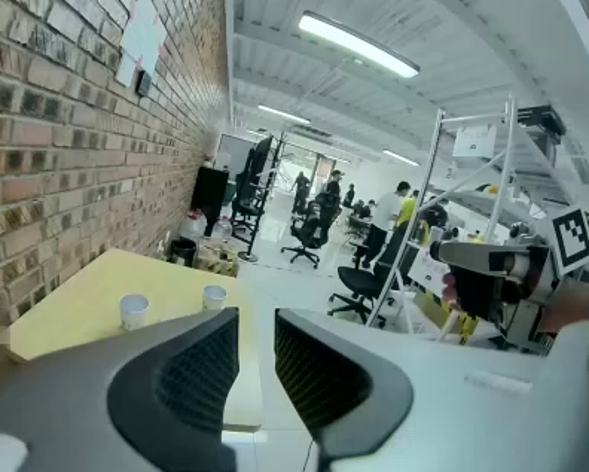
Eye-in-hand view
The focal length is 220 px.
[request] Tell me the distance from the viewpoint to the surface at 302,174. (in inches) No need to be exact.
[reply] 167 inches.
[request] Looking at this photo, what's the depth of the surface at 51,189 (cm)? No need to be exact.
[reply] 34 centimetres.
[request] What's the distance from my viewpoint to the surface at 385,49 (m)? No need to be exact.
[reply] 1.47 metres.
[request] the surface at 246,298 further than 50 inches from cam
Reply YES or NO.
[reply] NO.
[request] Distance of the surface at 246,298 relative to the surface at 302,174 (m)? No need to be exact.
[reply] 3.72 metres.
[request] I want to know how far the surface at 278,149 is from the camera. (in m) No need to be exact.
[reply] 2.68 metres.
